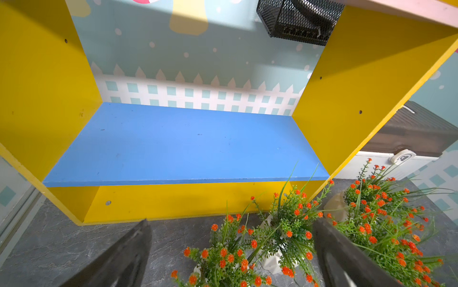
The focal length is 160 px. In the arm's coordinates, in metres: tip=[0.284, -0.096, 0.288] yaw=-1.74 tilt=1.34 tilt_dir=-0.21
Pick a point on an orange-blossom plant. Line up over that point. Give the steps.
Orange-blossom plant: at (299, 211)
Going straight down, the gripper lands at: (209, 281)
Error right in the picture ≈ 0.131 m
Error up in the picture ≈ 0.081 m
Picture right, in the arm's axes = (cos(yaw), sin(yaw)) = (cos(-1.74), sin(-1.74)) = (-0.168, -0.986)
Picture up, in the arm's axes = (-sin(yaw), cos(yaw)) = (0.986, -0.168)
Move = error right × picture right + error up × picture up = 0.131 × (-0.168, -0.986) + 0.081 × (0.986, -0.168) = (0.058, -0.143) m
Goal = tip + move = (0.284, -0.096) + (0.058, -0.143) = (0.342, -0.239) m
Distance to move = √(0.058² + (-0.143)²) = 0.154 m
Lined up already (within 0.02 m)? 0.154 ≥ 0.02, so no
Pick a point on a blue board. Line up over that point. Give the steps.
Blue board: at (139, 145)
Going straight down, the gripper lands at: (209, 281)
Error right in the picture ≈ -0.151 m
Error up in the picture ≈ 0.182 m
Picture right, in the arm's axes = (cos(yaw), sin(yaw)) = (cos(-1.74), sin(-1.74)) = (-0.168, -0.986)
Picture up, in the arm's axes = (-sin(yaw), cos(yaw)) = (0.986, -0.168)
Move = error right × picture right + error up × picture up = -0.151 × (-0.168, -0.986) + 0.182 × (0.986, -0.168) = (0.205, 0.118) m
Goal = tip + move = (0.284, -0.096) + (0.205, 0.118) = (0.489, 0.022) m
Distance to move = √(0.205² + 0.118²) = 0.237 m
Lined up already (within 0.02 m)? 0.237 ≥ 0.02, so no
